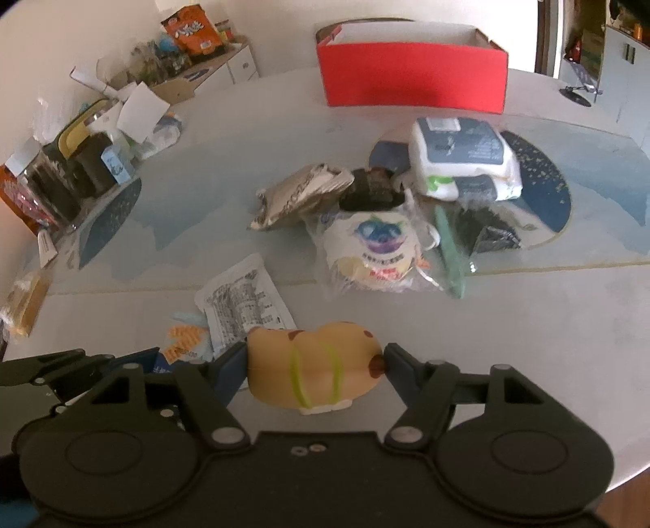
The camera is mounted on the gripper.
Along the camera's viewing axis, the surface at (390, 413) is 18 centimeters out.
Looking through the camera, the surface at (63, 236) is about 41 centimeters away.
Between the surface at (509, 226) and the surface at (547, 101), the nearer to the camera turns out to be the surface at (509, 226).
